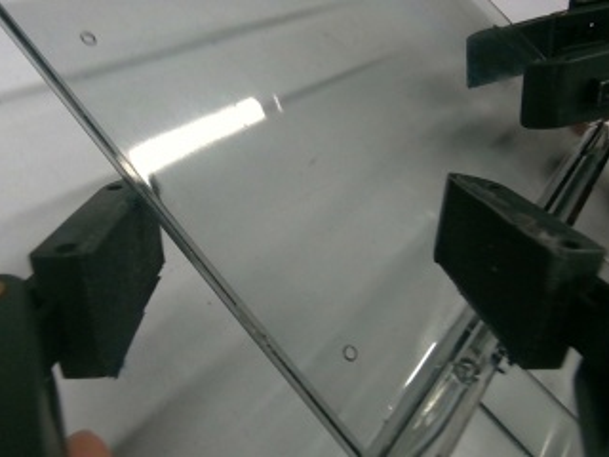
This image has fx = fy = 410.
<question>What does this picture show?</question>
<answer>A close-up of a clear, flat-sided object with straight edges, with dark gripper pads around it and a pale surface behind.</answer>
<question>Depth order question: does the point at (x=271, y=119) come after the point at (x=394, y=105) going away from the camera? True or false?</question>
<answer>false</answer>
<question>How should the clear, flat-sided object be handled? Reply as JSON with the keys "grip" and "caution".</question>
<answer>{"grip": "hold it gently by its edges", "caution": "avoid squeezing hard or scraping the clear surface"}</answer>
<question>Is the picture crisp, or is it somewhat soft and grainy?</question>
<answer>It is somewhat soft and grainy.</answer>
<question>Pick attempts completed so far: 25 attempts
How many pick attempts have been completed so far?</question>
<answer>25 pick attempts have been completed so far.</answer>
